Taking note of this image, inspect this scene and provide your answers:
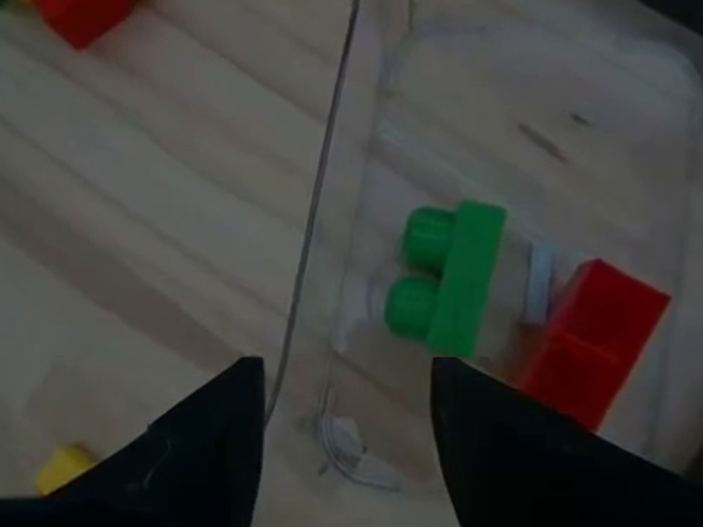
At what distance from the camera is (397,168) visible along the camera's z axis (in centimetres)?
28.6

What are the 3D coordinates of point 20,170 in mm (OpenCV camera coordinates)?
(-179, -50, 294)

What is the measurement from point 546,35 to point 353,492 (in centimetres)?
24.0

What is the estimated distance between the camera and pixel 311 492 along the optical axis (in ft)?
0.872

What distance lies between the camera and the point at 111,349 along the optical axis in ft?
0.916

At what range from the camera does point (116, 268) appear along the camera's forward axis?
11.20 inches

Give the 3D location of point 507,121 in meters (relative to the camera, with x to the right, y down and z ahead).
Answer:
(0.075, -0.068, 0.286)

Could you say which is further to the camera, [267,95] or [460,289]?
[267,95]

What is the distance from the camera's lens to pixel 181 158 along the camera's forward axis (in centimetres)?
29.1

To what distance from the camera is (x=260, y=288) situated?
280 millimetres

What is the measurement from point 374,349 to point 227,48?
0.174 m

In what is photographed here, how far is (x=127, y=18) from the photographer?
30.3 cm

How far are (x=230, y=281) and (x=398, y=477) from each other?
0.406 feet

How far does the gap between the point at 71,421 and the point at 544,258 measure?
0.808 ft

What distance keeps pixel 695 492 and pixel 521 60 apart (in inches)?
10.31

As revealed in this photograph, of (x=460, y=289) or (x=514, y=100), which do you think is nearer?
(x=460, y=289)

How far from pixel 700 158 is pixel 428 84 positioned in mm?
130

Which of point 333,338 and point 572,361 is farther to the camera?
point 333,338

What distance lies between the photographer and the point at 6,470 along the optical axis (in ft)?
0.895

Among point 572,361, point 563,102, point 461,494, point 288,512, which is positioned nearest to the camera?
point 461,494

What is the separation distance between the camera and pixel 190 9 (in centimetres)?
30.2

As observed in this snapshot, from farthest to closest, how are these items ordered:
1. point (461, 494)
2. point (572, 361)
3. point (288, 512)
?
point (288, 512) → point (572, 361) → point (461, 494)

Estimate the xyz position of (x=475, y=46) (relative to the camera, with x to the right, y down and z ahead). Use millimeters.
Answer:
(61, -107, 292)
